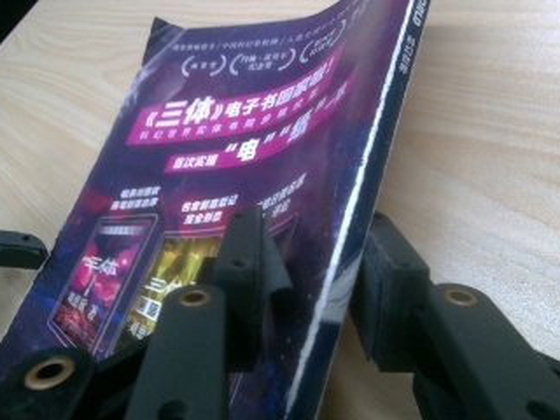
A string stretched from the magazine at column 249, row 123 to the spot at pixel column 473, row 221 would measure 10.5 cm.
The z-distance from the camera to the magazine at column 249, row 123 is 18.0 cm.
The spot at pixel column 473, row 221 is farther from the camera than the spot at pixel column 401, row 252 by 4.8 cm.
